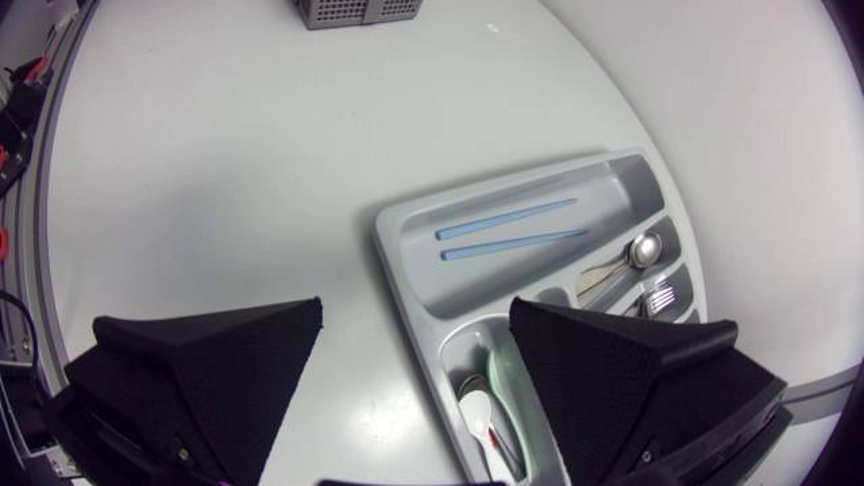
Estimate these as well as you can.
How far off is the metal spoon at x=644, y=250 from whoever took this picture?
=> 30.3 cm.
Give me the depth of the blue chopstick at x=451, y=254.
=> 23.8 cm.
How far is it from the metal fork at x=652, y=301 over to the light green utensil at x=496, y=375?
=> 24.8 cm.
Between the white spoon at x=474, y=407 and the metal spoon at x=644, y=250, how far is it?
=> 28.0 cm.
